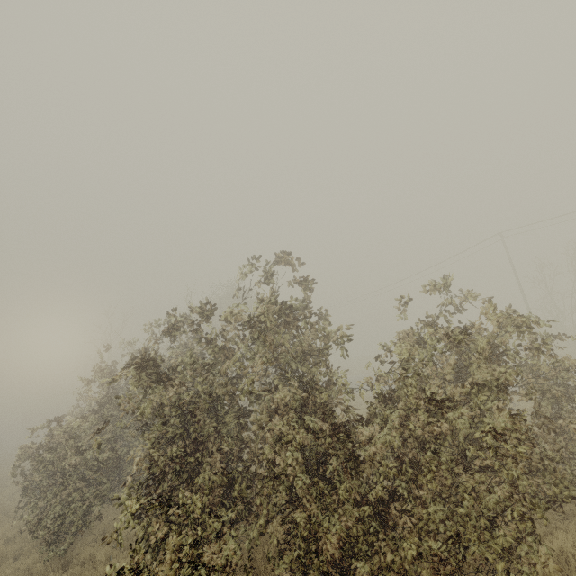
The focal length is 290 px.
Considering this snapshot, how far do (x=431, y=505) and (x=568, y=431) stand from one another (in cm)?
455

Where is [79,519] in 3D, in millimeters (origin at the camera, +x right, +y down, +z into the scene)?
(-6556, 7292, 9062)

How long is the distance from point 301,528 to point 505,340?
5379 millimetres

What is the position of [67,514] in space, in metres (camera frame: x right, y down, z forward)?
(-7.12, 7.32, 9.31)

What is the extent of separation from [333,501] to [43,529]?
9574mm

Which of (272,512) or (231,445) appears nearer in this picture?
(272,512)

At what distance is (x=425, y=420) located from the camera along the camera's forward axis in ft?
16.4

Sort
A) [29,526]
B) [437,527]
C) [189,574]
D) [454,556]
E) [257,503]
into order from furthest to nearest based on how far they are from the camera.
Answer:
[29,526], [257,503], [437,527], [454,556], [189,574]

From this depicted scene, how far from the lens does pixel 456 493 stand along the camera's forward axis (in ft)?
17.4

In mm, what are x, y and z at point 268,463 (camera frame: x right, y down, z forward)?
(-392, 3561, 5828)

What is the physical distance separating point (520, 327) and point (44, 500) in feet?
48.4

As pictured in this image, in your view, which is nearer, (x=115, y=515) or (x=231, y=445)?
(x=231, y=445)

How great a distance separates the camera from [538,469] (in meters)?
5.41

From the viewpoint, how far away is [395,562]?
455 cm

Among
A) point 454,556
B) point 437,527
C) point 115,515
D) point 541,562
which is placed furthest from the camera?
point 115,515

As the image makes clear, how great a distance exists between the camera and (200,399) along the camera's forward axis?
274 inches

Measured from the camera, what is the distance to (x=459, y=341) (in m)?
5.13

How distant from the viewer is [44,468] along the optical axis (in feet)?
32.9

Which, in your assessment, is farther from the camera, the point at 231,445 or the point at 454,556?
the point at 231,445

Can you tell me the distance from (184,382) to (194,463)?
6.38 ft

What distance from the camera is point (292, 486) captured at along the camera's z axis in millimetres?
5840

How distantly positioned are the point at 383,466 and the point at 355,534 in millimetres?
1224
